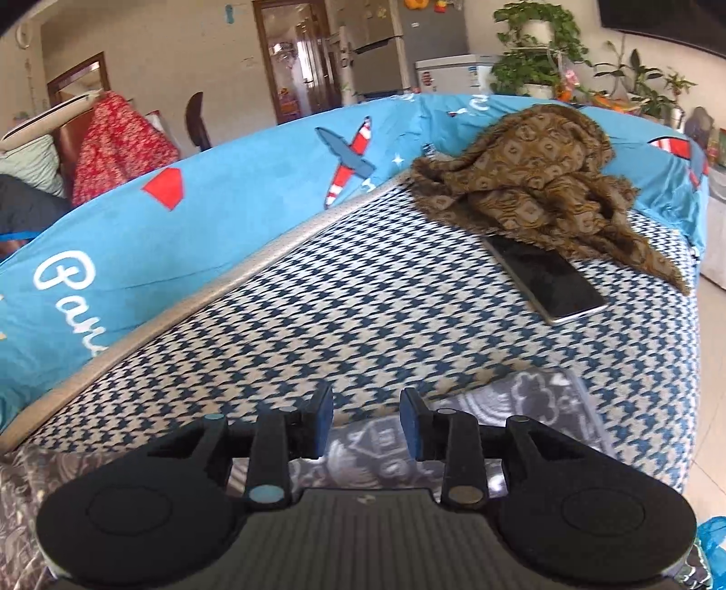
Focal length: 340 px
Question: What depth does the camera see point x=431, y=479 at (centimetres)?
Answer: 18.9 cm

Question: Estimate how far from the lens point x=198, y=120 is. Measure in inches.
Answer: 57.0 in

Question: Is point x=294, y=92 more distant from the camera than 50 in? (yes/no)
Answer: yes

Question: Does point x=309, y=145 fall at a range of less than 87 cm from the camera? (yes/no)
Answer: yes

